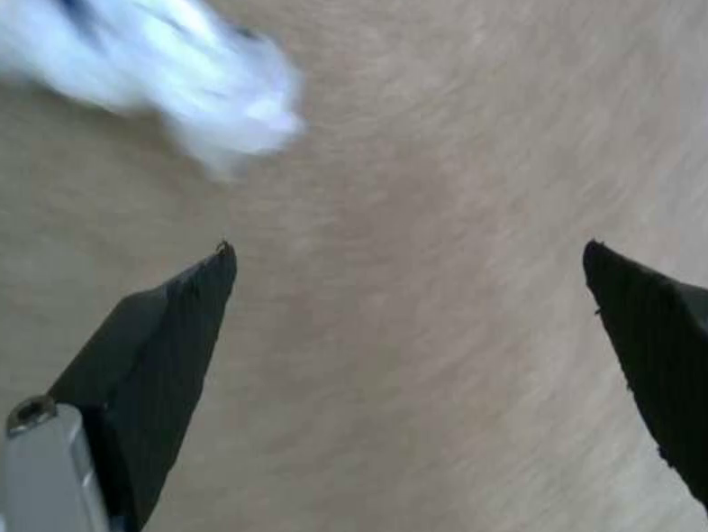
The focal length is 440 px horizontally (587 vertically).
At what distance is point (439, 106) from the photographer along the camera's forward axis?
1.017 feet

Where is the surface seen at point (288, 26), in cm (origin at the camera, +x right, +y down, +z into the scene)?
(-4.6, -12.8, 31.3)

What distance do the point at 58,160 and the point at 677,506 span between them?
0.441 meters

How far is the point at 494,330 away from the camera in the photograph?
289 millimetres

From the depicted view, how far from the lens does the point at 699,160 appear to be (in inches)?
12.38

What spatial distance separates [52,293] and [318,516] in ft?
0.634

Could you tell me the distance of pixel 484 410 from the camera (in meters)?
0.280

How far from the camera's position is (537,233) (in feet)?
0.984

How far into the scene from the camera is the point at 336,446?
272mm

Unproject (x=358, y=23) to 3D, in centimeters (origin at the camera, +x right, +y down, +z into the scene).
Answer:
(0.3, -13.1, 31.6)

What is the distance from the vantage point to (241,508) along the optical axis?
0.265m

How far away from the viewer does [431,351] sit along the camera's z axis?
284 millimetres

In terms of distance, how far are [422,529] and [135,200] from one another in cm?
24.0

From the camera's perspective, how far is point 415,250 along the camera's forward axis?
29.4 centimetres

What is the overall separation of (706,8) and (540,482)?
313mm

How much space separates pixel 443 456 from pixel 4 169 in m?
0.310

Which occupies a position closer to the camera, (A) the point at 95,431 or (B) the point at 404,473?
(A) the point at 95,431

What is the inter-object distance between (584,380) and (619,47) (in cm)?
19.5

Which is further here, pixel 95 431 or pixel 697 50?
pixel 697 50

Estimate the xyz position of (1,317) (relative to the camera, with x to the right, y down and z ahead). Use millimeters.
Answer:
(-213, 24, 276)
